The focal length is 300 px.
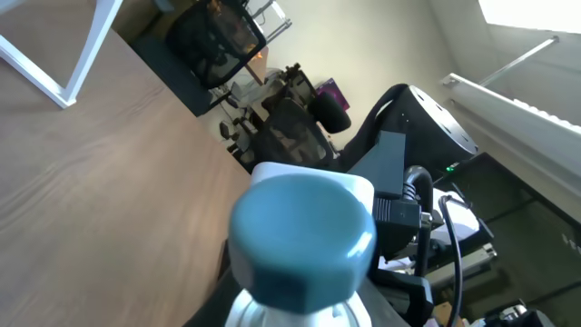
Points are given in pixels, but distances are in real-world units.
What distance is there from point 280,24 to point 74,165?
3.36 meters

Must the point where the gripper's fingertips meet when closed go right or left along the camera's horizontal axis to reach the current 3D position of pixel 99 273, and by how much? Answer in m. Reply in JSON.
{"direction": "left", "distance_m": 0.253}

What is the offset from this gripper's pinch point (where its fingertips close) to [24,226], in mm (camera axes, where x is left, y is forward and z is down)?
(317, 261, 40)

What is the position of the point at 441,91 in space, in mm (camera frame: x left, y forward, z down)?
(-2210, 4106, -1027)

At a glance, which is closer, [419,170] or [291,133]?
[419,170]

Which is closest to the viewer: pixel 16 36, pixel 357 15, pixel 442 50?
pixel 16 36

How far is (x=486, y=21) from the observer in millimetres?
3060

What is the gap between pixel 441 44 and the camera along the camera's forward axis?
155.27 inches

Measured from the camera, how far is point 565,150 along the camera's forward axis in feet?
8.78

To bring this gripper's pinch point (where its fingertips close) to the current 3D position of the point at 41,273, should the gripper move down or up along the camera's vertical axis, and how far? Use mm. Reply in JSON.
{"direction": "down", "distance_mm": 93}

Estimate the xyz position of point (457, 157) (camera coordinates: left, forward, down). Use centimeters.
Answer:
(-10.7, 18.2, -0.4)

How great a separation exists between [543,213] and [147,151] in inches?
169.22

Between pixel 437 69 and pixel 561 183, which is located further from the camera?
pixel 437 69

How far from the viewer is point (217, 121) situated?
2.40 m

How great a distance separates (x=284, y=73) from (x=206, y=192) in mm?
2872

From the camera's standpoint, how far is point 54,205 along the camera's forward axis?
0.40 metres

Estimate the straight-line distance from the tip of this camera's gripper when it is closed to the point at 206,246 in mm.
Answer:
565

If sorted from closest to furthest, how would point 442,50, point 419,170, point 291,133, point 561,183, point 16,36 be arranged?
point 419,170 < point 16,36 < point 291,133 < point 561,183 < point 442,50

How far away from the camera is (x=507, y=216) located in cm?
353.0

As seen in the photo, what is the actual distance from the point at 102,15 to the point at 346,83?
151.70 inches

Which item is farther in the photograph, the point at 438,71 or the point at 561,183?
the point at 438,71

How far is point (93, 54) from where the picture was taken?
0.47 metres

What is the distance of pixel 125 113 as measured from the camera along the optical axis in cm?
63.8

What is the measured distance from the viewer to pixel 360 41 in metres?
3.82

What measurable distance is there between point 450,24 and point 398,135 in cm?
444.3

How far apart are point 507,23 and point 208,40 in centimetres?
286.5

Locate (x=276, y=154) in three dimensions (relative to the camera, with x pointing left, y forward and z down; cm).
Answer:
(4.1, 162.0, -5.3)
